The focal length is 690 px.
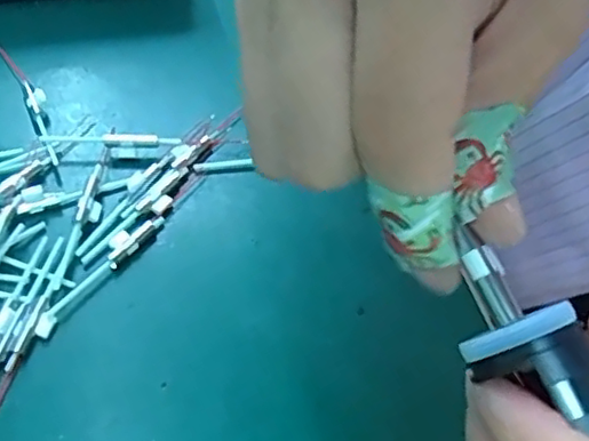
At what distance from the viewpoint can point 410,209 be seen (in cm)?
13.4

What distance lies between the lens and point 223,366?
24.6 centimetres

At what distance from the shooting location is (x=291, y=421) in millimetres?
232

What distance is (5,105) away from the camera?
309mm

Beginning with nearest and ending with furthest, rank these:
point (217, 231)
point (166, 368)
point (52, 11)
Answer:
point (166, 368) < point (217, 231) < point (52, 11)

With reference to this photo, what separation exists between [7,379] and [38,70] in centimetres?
16.1

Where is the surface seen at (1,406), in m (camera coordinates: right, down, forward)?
(-0.098, 0.062, 0.224)

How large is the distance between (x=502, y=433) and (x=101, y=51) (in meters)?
0.280

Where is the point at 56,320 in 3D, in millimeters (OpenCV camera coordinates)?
(-86, 36, 244)

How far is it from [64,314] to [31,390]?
0.029m

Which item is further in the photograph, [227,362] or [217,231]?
[217,231]

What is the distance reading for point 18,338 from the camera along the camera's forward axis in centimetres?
23.7

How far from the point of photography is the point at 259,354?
0.250 m

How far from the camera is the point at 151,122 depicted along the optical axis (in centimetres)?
31.1

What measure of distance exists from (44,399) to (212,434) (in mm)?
58

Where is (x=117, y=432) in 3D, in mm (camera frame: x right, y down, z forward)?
(-59, 70, 226)

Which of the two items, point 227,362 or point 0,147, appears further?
point 0,147

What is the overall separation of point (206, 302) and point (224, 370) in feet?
0.099

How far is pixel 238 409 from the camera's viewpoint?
0.234 m

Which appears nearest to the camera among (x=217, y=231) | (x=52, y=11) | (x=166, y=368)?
(x=166, y=368)

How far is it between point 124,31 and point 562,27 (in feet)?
0.847

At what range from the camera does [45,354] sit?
0.782 feet
